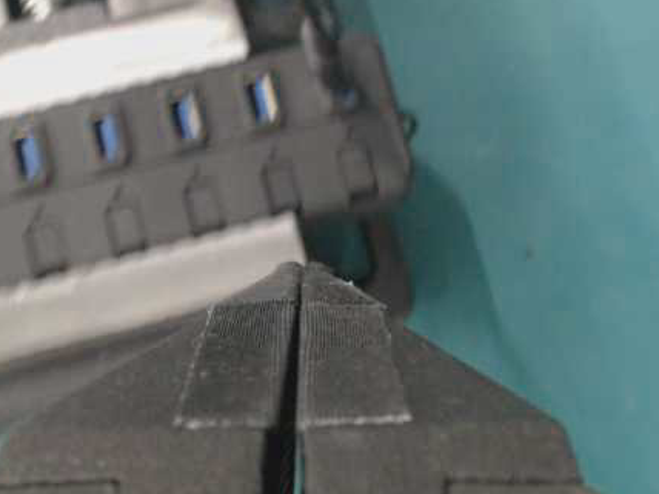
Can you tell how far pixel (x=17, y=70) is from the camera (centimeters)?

The depth is 26.8 centimeters.

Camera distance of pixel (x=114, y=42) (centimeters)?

Pixel (x=114, y=42) sits about 27.1 centimeters away.

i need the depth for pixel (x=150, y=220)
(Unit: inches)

Depth: 10.2 inches.

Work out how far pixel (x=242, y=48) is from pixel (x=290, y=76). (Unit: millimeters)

It's about 15 millimeters.

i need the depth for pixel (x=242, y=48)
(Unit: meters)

Estimated at 0.270 meters.

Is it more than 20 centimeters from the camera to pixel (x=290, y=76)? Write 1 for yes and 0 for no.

1

